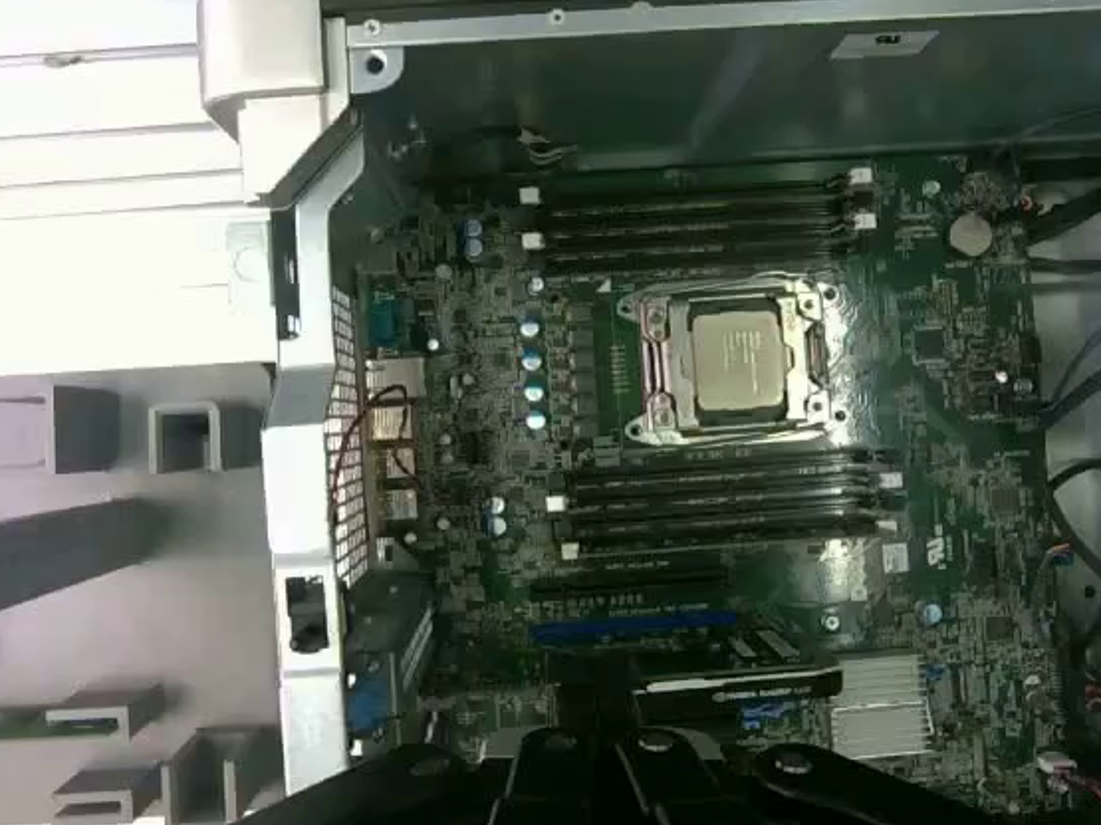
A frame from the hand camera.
How wide does the square silver processor located at (736, 348) measure? -> around 4.1 cm
